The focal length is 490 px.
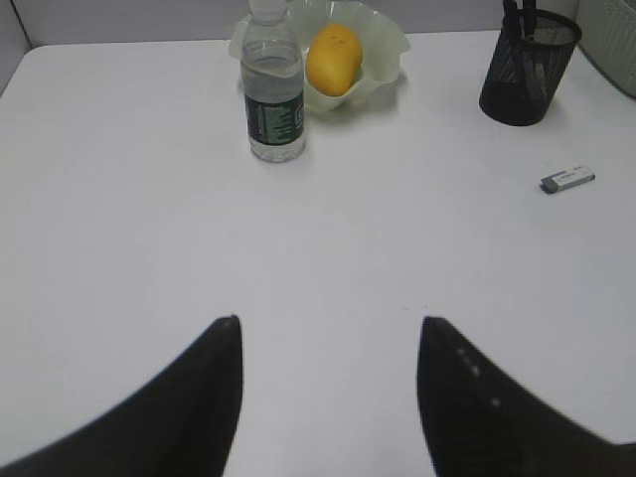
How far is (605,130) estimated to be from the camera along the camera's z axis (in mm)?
567

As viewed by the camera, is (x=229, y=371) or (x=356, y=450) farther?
(x=356, y=450)

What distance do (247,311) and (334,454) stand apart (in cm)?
12.7

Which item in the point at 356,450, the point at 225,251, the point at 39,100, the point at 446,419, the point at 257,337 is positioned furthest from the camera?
the point at 39,100

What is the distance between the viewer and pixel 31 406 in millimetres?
339

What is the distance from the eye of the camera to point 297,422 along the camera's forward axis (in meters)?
0.335

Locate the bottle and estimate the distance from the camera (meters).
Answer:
(273,99), 0.453 meters

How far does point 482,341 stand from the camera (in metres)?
0.381

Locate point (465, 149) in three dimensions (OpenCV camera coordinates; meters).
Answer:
(0.162, -0.079, 0.540)

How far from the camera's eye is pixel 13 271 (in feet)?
1.364

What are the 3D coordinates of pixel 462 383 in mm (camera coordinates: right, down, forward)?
(26, 29, 87)

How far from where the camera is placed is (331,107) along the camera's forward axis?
56.2 centimetres

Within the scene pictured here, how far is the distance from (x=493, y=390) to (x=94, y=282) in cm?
39.2

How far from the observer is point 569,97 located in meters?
0.611

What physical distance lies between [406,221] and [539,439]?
400mm

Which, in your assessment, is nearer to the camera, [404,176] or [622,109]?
[404,176]

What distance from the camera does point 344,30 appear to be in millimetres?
594

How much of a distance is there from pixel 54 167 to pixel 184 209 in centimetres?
15.3
